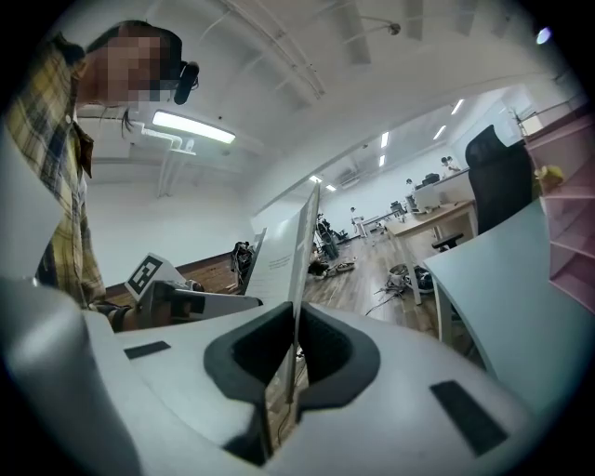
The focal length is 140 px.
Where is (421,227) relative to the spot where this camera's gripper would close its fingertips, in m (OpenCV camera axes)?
(1.057, -0.105, 0.853)

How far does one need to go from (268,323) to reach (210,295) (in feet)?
0.325

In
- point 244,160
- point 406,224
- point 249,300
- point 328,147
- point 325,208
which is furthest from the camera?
point 325,208

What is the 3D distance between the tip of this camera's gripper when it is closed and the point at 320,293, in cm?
252.7

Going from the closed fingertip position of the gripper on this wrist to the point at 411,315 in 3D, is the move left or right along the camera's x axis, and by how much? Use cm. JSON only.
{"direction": "right", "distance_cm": 101.2}

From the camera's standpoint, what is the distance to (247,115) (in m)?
2.012

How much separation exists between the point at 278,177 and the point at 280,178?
6.5 centimetres

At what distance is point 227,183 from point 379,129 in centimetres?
355.7

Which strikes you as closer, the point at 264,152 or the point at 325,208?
the point at 264,152

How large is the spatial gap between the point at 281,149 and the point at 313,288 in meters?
3.016

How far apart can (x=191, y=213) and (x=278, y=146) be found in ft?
7.435

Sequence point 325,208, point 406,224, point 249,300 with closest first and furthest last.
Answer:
1. point 249,300
2. point 406,224
3. point 325,208

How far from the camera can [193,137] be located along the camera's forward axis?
1.563 meters

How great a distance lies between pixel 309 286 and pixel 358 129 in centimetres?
321.3

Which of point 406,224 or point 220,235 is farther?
point 220,235

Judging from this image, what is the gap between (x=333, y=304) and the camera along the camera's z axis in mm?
1817

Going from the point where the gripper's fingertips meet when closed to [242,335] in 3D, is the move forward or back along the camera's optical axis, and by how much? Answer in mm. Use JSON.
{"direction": "back", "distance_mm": 46}

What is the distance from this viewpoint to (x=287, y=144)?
8.704 feet

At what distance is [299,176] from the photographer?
105.92 inches

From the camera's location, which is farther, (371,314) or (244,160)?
(244,160)

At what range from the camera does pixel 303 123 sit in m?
2.375

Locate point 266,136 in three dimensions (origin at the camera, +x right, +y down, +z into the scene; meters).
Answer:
(-0.675, -2.110, 2.649)

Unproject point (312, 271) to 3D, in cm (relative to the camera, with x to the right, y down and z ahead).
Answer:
(36.6, 89.8, 327.4)

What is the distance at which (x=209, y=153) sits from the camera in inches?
86.47

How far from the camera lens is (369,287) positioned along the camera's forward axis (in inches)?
70.60

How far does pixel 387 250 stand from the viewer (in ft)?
9.539

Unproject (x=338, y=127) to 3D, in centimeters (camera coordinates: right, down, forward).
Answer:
(75.0, -192.0, 214.0)
